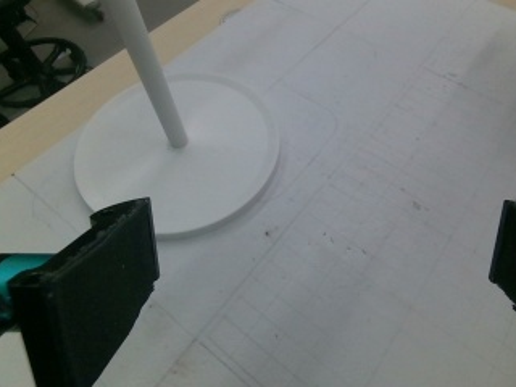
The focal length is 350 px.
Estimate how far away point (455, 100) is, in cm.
41.0
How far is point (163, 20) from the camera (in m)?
1.524
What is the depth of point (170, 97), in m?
0.314
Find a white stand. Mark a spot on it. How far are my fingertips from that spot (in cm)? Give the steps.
Where the fingertips would meet: at (318, 216), depth ≈ 11.4 cm
White stand: at (202, 179), depth ≈ 33.8 cm
Forward = object depth - fingertip depth = 33.8 - 11.4 = 22.4 cm
Right of the fingertips ≈ -9.3 cm
Down from the fingertips ≈ -2.1 cm
Straight-line distance = sqrt(forward^2 + right^2 + down^2) = sqrt(22.4^2 + (-9.3)^2 + (-2.1)^2) = 24.3 cm
